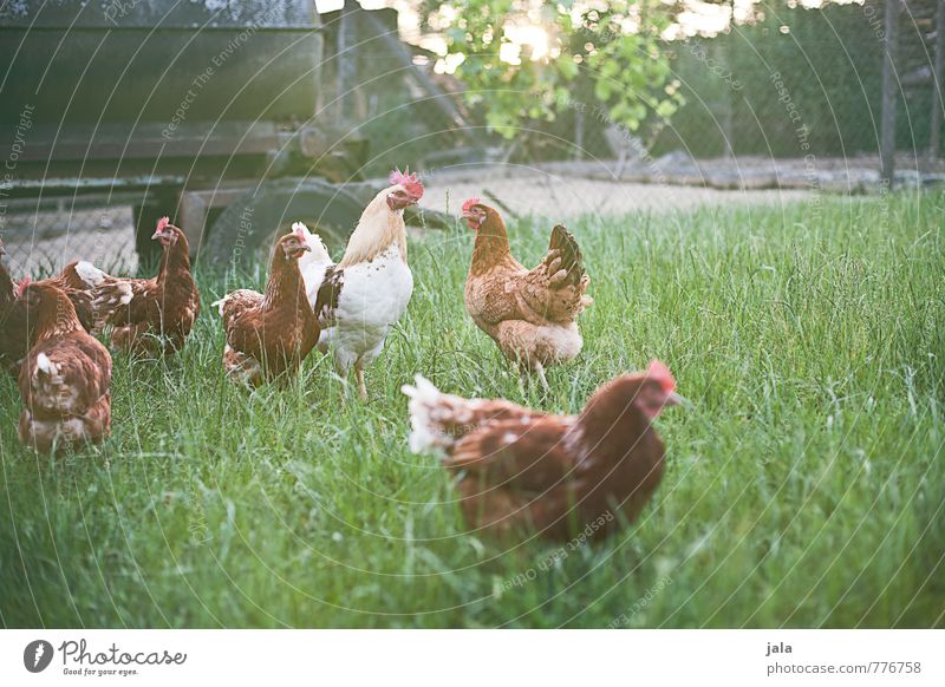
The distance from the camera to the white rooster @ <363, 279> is 289.3 cm.
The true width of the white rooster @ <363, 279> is 25.7 cm.
